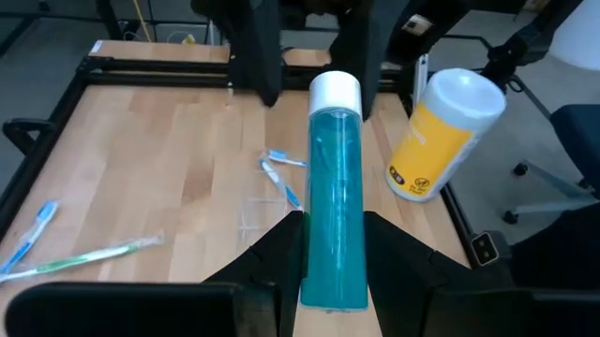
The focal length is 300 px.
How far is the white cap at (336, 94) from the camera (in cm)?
12.4
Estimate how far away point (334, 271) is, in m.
0.088
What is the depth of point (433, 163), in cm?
47.6
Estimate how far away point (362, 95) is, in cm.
13.6
